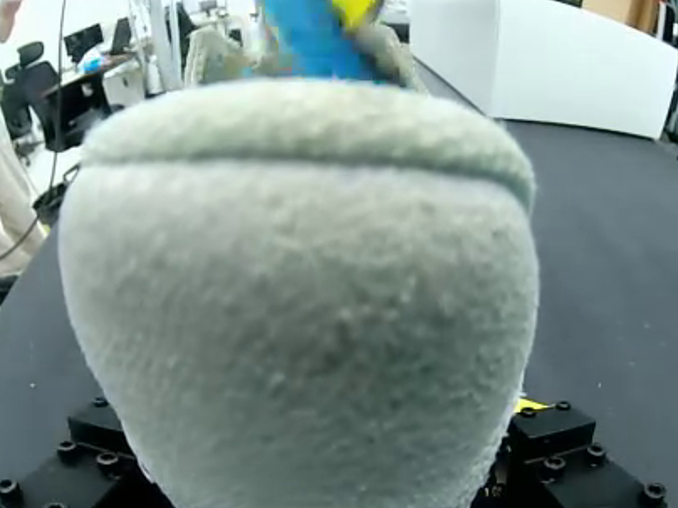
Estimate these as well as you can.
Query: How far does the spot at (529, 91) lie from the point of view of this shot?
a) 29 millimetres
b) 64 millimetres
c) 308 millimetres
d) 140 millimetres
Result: c)
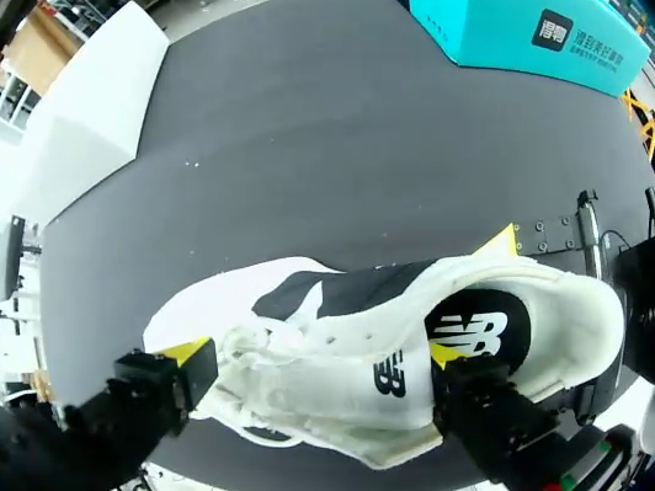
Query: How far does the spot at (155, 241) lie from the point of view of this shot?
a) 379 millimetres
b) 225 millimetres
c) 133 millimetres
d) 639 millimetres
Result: b)
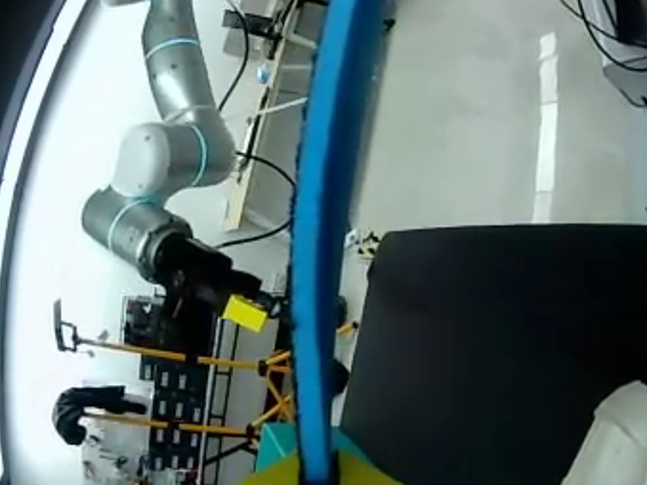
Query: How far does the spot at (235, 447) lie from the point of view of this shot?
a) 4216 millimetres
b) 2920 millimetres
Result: b)
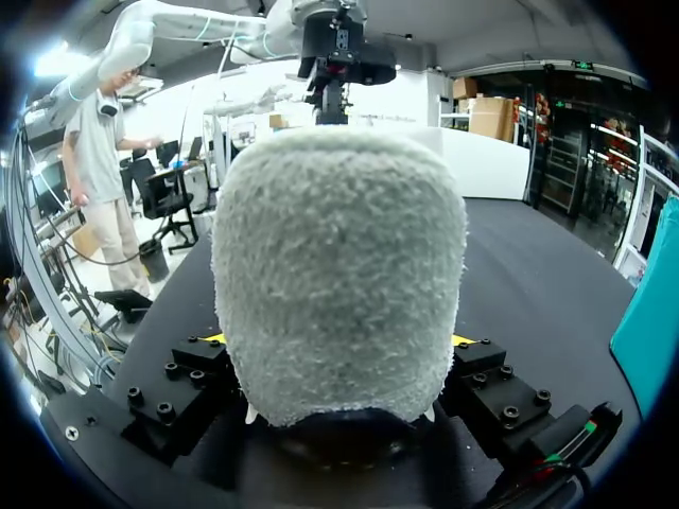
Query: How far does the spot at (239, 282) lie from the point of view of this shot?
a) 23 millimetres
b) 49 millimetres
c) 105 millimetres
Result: b)
